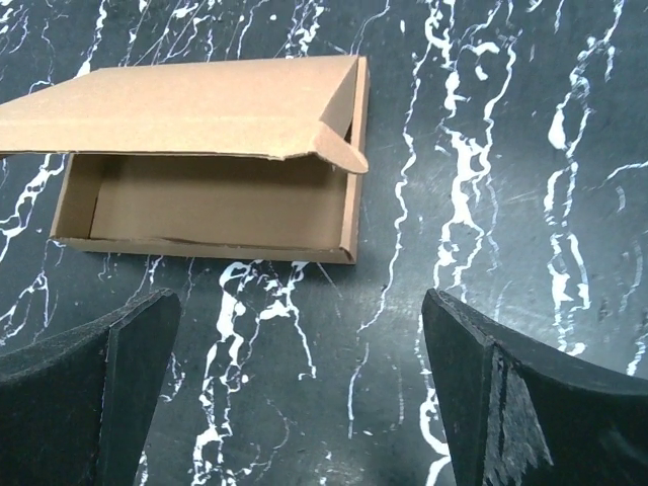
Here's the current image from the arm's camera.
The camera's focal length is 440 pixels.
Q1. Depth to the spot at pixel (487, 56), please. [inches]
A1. 12 inches

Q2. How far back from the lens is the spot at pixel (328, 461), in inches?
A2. 10 inches

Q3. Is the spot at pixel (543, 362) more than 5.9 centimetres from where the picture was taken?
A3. yes

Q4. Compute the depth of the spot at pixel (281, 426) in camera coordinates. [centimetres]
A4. 26 centimetres

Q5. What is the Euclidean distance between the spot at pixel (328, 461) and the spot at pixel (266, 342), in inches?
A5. 3 inches

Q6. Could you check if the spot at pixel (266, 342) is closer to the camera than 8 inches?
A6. no

